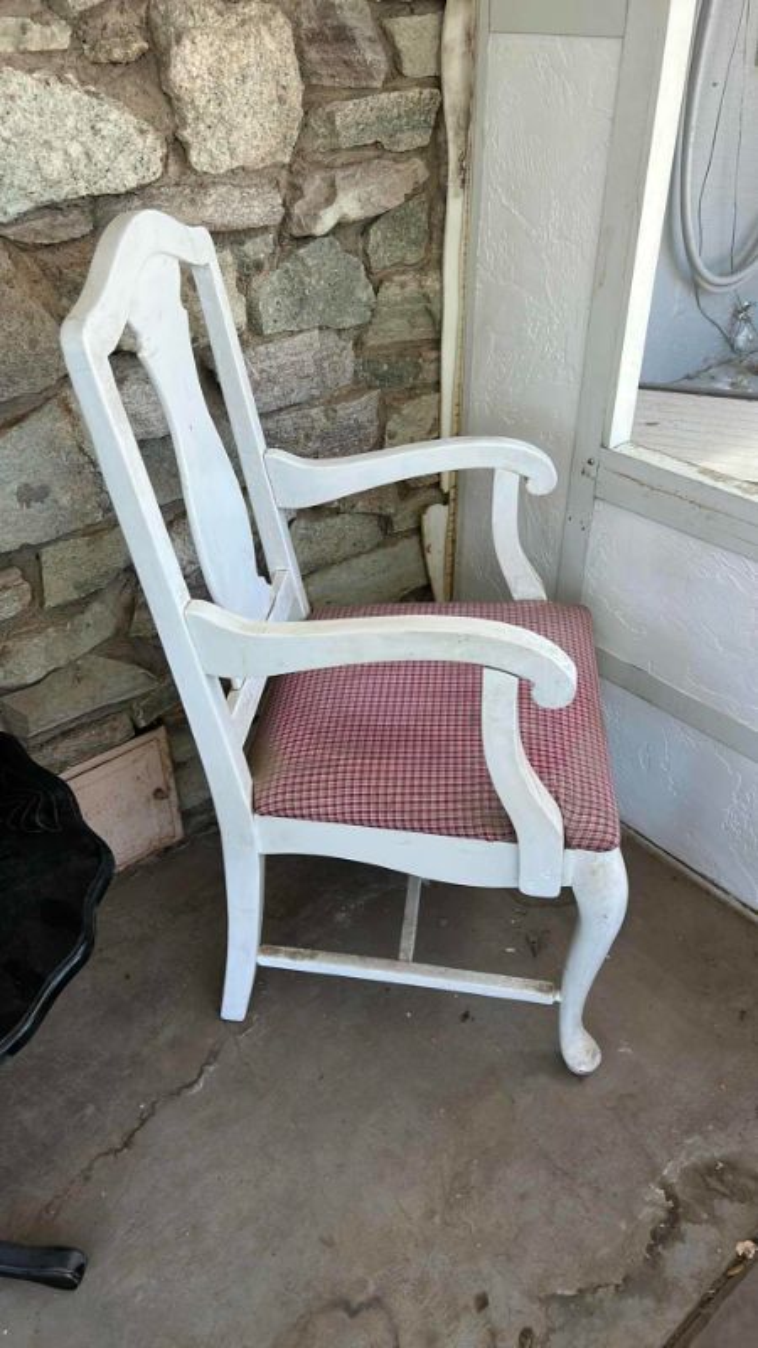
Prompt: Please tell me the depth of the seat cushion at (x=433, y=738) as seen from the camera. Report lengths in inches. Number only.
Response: 61

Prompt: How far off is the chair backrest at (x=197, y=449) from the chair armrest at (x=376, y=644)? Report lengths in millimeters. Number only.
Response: 373

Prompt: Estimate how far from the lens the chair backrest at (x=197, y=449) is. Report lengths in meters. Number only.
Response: 1.52

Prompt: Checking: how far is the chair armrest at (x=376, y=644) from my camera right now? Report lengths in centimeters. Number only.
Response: 133

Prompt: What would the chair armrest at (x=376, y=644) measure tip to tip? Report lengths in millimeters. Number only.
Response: 403

